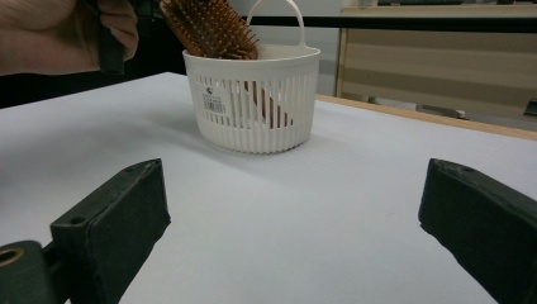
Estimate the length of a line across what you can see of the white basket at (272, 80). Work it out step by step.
Real size ≈ 15.4 cm
Edges: (196, 120), (319, 59)
Size in the image = sqrt((319 - 196)^2 + (120 - 59)^2) = 137 px
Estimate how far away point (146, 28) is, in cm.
34.3
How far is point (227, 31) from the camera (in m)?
0.323
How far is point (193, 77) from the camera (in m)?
0.296
